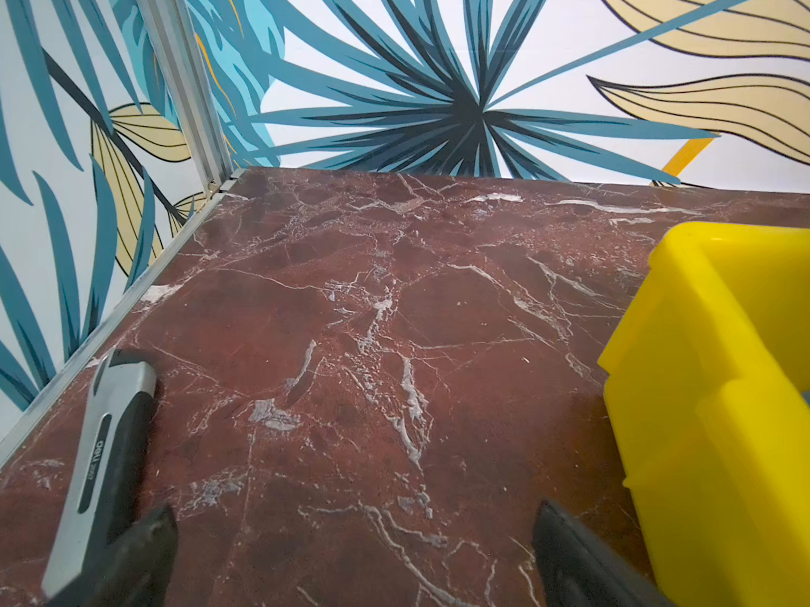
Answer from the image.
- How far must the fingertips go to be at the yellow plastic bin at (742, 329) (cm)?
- 13.5 cm
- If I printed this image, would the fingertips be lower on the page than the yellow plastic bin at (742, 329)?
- yes
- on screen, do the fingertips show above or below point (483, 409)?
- below
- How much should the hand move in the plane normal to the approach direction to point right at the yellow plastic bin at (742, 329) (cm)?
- right 12.6 cm; up 3.1 cm
